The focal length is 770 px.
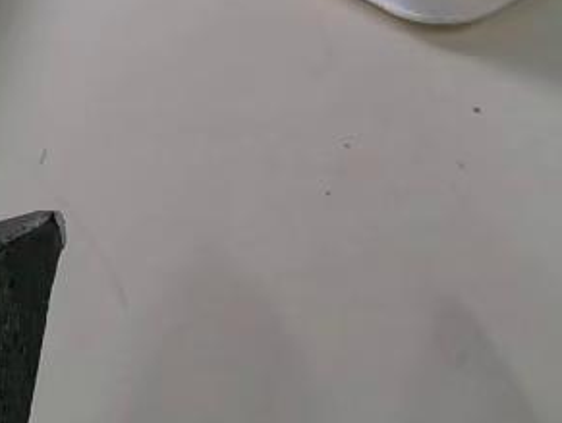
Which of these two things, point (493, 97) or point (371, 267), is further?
point (493, 97)

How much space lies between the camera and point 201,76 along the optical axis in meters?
0.168

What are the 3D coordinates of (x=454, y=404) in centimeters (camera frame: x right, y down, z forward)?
(2.7, 3.0, 11.9)

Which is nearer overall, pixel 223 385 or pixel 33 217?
pixel 33 217

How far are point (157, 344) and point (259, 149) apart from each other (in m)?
0.048

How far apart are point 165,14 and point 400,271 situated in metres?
0.089

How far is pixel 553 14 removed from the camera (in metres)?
0.189

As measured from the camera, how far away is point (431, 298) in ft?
0.432

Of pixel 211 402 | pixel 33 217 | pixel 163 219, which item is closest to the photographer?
pixel 33 217

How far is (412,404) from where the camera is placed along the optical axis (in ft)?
0.390

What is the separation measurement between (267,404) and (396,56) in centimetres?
9.2

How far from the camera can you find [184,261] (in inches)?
5.28

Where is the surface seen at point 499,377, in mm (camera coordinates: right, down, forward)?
(34, 26, 122)

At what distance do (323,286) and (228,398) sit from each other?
2.6 cm

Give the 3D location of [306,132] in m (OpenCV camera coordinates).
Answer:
(0.005, -0.016, 0.157)

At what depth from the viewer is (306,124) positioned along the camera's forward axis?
159mm

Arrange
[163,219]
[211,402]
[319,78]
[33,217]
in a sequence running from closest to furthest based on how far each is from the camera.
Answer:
[33,217] → [211,402] → [163,219] → [319,78]

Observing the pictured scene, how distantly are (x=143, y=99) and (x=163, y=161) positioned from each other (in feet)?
0.062

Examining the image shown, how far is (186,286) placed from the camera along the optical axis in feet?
0.429

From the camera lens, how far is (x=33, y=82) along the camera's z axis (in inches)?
6.40

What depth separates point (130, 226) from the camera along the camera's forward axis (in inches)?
5.44

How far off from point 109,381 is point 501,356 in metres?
0.062

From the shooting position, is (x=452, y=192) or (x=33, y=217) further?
(x=452, y=192)
